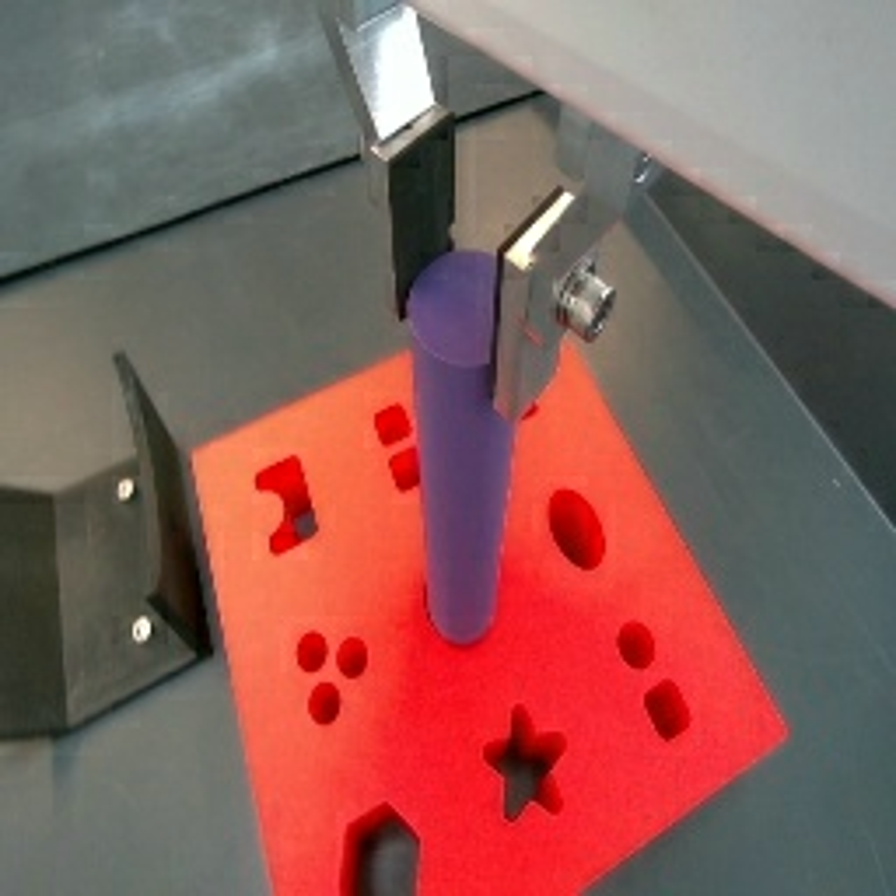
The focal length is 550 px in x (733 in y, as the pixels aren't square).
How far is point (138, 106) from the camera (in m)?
0.438
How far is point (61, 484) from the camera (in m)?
0.357
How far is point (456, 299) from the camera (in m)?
0.148
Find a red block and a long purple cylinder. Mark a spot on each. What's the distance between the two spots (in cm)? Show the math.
Red block: at (607, 666), depth ≈ 26.0 cm
Long purple cylinder: at (463, 442), depth ≈ 16.2 cm
Offset in the image plane ≈ 10.8 cm
Depth offset = 26.0 - 16.2 = 9.8 cm
Straight-line distance = √(offset in the image plane² + depth offset²) = √(10.8² + 9.8²) = 14.6 cm
